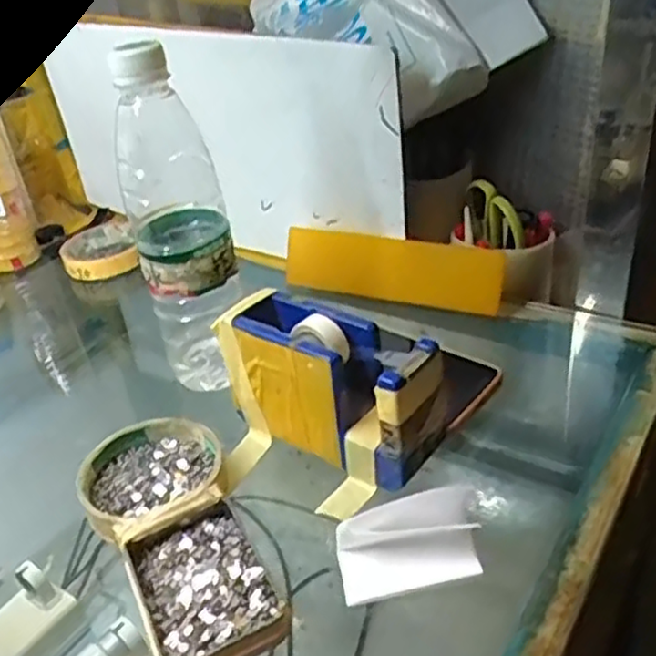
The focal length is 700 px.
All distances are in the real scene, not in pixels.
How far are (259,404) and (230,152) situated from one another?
29.6 cm

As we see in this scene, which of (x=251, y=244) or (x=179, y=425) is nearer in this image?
(x=179, y=425)

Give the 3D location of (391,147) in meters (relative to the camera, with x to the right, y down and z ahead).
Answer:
(0.048, -0.137, 0.534)

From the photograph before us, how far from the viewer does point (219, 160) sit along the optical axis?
2.140 feet

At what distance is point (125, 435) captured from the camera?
43.5cm

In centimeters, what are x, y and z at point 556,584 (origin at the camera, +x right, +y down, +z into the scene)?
(11.2, 12.5, 34.5)

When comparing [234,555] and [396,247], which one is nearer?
[234,555]

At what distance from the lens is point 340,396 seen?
389 mm

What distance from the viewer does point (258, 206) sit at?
0.66 metres

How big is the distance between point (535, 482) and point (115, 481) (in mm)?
369

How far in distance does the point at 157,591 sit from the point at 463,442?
38.1cm

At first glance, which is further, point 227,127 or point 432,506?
point 227,127

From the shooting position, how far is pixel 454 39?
0.53 m

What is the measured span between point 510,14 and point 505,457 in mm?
373

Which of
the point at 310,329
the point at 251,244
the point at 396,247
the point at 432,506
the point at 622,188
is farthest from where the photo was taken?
the point at 251,244

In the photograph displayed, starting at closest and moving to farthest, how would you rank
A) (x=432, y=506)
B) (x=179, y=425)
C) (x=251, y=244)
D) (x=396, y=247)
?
(x=432, y=506) → (x=179, y=425) → (x=396, y=247) → (x=251, y=244)

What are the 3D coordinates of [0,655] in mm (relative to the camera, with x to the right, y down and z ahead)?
(-151, 151, 324)

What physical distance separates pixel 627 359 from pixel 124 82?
37.9 cm

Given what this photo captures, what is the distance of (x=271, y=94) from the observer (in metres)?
0.58

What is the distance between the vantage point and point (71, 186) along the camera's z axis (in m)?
0.79

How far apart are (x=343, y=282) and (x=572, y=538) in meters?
0.31

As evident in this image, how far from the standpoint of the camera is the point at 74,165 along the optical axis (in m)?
0.78

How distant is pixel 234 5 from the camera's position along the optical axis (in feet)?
2.52
